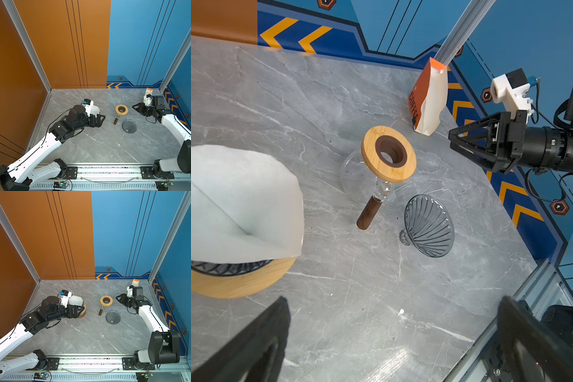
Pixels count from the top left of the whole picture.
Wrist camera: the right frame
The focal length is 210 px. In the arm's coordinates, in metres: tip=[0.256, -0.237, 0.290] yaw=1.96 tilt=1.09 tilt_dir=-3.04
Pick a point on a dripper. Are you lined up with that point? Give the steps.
Dripper: pixel (428, 224)
Spot straight below the gripper: (296, 324)
Offset right in the picture ≈ 0.207 m
Offset up in the picture ≈ 0.159 m
Picture right, in the arm's axes = (cos(yaw), sin(yaw)) = (cos(1.96), sin(1.96)) = (-0.379, 0.925)
Picture up, in the arm's axes = (-sin(yaw), cos(yaw)) = (-0.925, -0.379)
Move = offset right × picture right + offset up × picture up = 0.207 × (-0.379, 0.925) + 0.159 × (-0.925, -0.379) = (-0.226, 0.131) m
Target = tip + move = (0.256, -0.237) + (-0.226, 0.131) = (0.030, -0.106) m
Distance to move = √((-0.226)² + 0.131²) = 0.261 m
Lined up (within 0.02 m)? 0.261 ≥ 0.02, so no
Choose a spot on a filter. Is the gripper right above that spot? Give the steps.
Filter: pixel (206, 201)
Spot straight below the gripper: (296, 324)
Offset right in the picture ≈ -0.115 m
Offset up in the picture ≈ 0.086 m
Picture right, in the arm's axes = (cos(yaw), sin(yaw)) = (cos(1.96), sin(1.96)) = (-0.379, 0.925)
Picture up, in the arm's axes = (-sin(yaw), cos(yaw)) = (-0.925, -0.379)
Move = offset right × picture right + offset up × picture up = -0.115 × (-0.379, 0.925) + 0.086 × (-0.925, -0.379) = (-0.036, -0.139) m
Target = tip + move = (0.256, -0.237) + (-0.036, -0.139) = (0.220, -0.376) m
Distance to move = √((-0.036)² + (-0.139)²) = 0.144 m
Lined up (within 0.02 m)? 0.144 ≥ 0.02, so no
